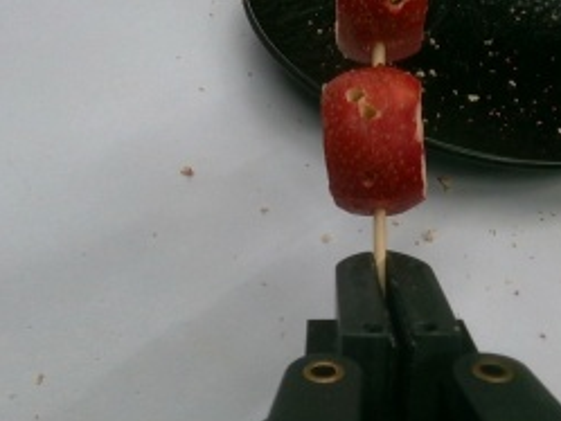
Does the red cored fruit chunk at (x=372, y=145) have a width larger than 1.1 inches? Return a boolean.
false
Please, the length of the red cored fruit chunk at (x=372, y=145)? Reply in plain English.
The span of the red cored fruit chunk at (x=372, y=145) along its longest direction is 1.0 inches.
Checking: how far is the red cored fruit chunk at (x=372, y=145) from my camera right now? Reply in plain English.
The red cored fruit chunk at (x=372, y=145) sits 3.5 inches from the camera.
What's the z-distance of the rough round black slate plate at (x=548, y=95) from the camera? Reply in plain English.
The depth of the rough round black slate plate at (x=548, y=95) is 8.6 inches.
